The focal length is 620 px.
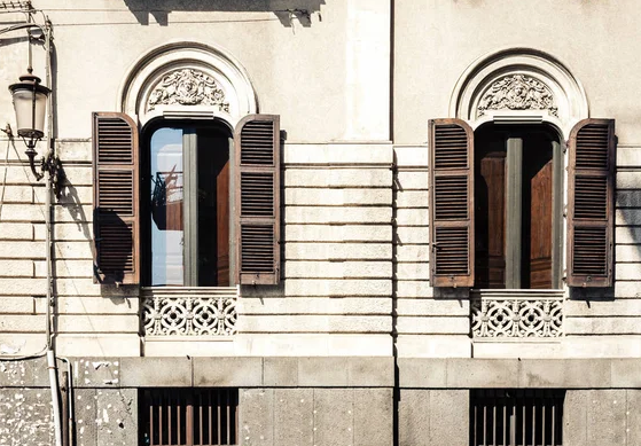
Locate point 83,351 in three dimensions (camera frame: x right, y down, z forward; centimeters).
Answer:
(-370, 200, 980)

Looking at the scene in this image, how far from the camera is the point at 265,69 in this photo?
32.5ft

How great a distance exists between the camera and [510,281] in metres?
10.2

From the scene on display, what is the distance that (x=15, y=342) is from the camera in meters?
9.78

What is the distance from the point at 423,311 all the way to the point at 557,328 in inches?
87.0

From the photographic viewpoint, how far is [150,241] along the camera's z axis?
10.2 m

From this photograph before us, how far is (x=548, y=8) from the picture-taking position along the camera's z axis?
9951 millimetres

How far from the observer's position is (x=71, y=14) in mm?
9793

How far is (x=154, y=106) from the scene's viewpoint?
997 cm

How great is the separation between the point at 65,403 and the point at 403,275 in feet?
18.4

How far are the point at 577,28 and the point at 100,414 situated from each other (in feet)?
32.0

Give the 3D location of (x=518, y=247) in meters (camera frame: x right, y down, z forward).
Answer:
(3.26, 0.40, 10.21)

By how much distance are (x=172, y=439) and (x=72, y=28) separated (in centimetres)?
671

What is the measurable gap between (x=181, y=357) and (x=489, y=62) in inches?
267

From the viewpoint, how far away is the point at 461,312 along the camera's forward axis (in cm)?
987

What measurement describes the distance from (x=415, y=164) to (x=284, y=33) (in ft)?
9.64

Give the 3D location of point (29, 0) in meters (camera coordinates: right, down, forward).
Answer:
(-4.53, -3.46, 9.73)

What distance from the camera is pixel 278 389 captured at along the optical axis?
32.1 feet
